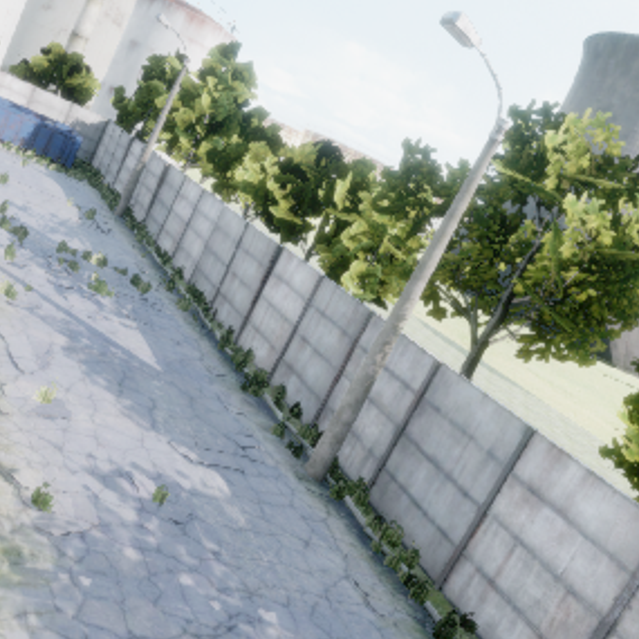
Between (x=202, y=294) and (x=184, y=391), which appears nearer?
(x=184, y=391)

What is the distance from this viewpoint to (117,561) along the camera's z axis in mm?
10543

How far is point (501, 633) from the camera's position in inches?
561

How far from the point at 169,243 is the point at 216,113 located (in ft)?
41.6

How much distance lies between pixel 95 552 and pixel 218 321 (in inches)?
644

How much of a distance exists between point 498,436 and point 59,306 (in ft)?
38.2

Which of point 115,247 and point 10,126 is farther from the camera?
point 10,126

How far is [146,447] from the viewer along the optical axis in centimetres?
1433

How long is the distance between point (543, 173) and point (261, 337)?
956 centimetres

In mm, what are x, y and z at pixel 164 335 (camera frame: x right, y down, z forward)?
(-4835, 457, 21694)

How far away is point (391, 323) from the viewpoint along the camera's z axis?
16.7m

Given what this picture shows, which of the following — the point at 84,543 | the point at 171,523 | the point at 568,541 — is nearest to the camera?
the point at 84,543

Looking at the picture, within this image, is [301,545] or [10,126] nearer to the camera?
[301,545]

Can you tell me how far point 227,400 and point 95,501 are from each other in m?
7.92

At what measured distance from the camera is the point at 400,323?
16.7 meters

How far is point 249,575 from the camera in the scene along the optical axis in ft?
40.1

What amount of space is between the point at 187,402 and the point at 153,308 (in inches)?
275

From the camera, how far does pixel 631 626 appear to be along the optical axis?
12638 mm

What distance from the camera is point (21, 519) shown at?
10.1 metres

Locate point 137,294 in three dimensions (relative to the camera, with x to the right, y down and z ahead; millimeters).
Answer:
(-6340, -870, 24090)

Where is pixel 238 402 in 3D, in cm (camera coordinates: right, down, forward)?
(-228, 217, 1941)

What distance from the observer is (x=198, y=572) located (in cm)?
1144

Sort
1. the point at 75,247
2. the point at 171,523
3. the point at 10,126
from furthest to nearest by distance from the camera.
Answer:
the point at 10,126
the point at 75,247
the point at 171,523
